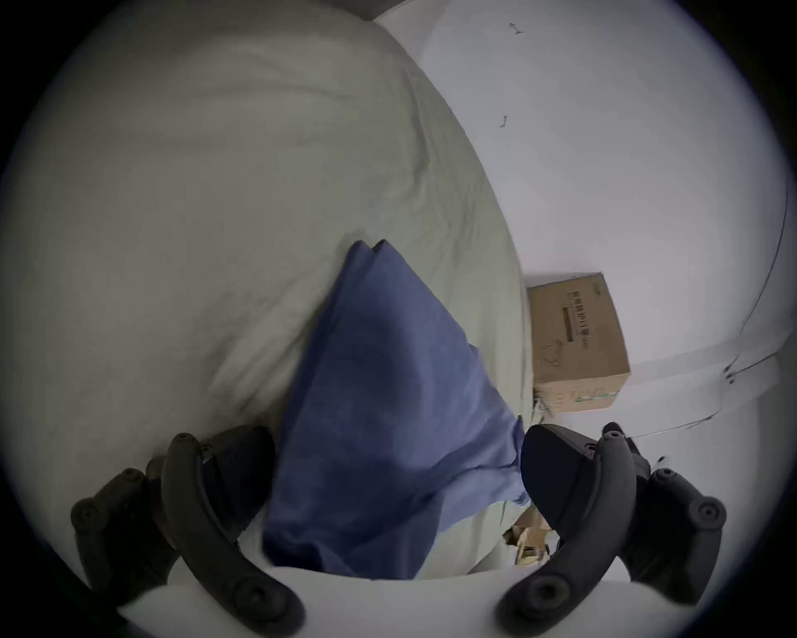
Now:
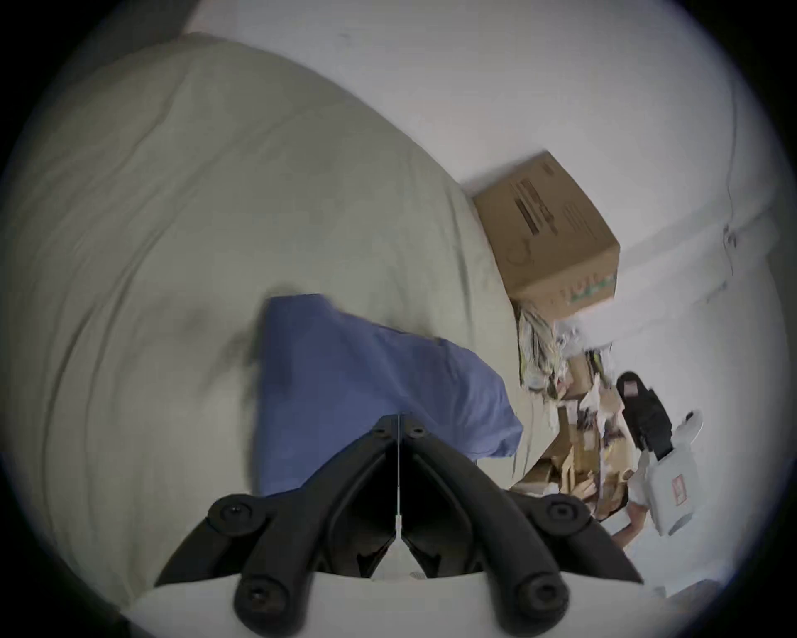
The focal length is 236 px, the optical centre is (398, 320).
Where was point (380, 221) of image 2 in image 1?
[502, 319]
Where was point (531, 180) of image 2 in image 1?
[581, 294]
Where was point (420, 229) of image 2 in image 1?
[512, 326]
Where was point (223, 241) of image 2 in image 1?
[463, 325]
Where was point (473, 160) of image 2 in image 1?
[542, 260]
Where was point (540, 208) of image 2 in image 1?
[580, 321]
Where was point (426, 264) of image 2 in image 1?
[512, 357]
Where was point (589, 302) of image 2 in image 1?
[589, 406]
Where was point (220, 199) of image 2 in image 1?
[459, 284]
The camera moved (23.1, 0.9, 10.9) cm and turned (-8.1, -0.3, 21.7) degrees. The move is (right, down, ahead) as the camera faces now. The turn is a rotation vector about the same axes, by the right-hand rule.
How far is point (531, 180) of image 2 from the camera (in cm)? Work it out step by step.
In image 1: (581, 294)
Lens distortion: too large to triangulate
Estimated depth ~ 86.1 cm
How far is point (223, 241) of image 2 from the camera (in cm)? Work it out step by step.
In image 1: (463, 325)
Lens distortion: too large to triangulate
Estimated depth ~ 17.0 cm
